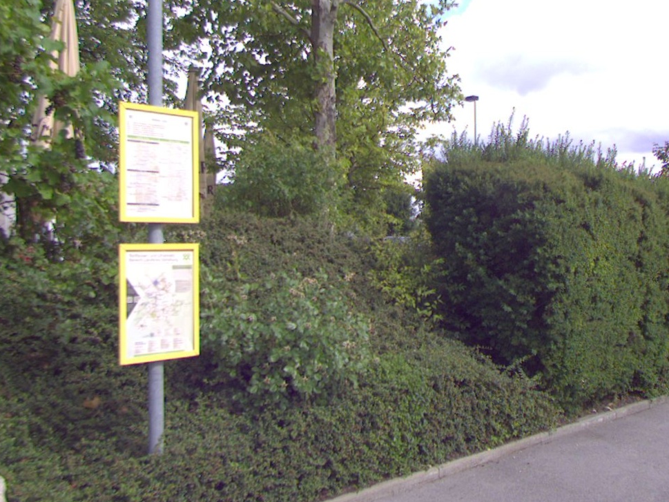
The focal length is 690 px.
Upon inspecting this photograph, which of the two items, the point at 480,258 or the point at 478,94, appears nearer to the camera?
the point at 480,258

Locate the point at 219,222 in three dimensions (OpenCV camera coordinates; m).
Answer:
(-0.76, -0.18, 4.67)

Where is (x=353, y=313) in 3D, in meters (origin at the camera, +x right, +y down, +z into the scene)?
(0.12, 0.36, 4.14)

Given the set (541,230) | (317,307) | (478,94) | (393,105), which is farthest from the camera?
(478,94)

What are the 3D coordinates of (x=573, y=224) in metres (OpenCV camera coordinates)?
(1.61, -0.17, 4.50)

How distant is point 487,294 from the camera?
4.80 meters

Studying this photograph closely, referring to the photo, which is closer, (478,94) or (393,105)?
(393,105)

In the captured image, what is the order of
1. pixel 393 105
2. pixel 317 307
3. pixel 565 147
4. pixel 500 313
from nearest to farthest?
pixel 317 307 → pixel 500 313 → pixel 565 147 → pixel 393 105

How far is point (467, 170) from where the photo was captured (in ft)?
16.0

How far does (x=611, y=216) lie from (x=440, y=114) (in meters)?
8.37

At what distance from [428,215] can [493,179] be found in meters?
0.58

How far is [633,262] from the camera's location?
211 inches

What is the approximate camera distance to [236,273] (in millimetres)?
4297

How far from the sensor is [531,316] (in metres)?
4.78

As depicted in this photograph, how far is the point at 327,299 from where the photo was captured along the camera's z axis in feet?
14.1

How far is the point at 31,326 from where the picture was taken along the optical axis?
3393 millimetres

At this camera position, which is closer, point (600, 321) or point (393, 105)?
point (600, 321)

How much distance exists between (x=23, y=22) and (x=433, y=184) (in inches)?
114

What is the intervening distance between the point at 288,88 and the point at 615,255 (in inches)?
298

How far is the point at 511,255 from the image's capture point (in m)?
4.73

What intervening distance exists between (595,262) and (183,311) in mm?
2874

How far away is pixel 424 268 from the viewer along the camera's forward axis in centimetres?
490

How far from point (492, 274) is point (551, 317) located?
51cm
